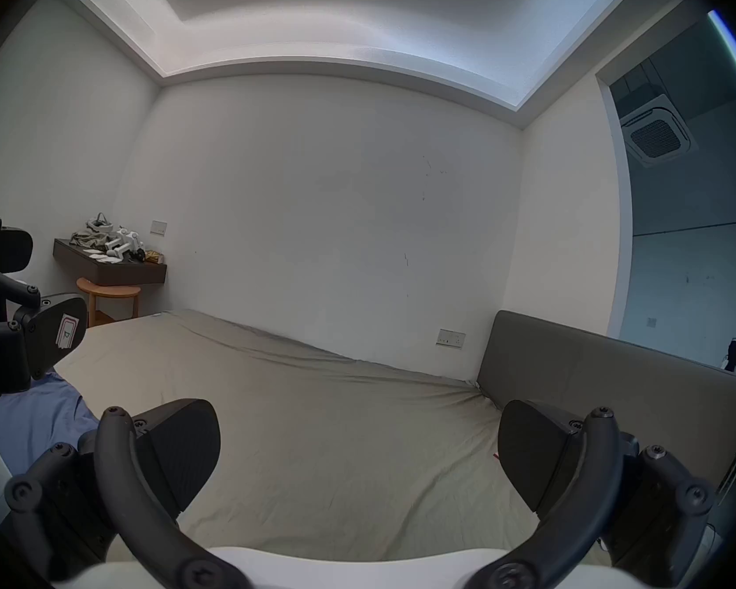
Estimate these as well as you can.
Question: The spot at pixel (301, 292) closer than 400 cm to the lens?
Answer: yes

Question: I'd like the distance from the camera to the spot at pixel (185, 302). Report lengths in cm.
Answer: I'd say 145 cm.

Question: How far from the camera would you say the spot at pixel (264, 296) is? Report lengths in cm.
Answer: Looks like 145 cm.

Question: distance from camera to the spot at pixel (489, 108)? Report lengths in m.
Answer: 1.31 m or so.

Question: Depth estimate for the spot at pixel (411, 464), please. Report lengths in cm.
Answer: Somewhere near 64 cm.

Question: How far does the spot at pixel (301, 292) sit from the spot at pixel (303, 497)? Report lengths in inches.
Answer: Roughly 45 in in a straight line.

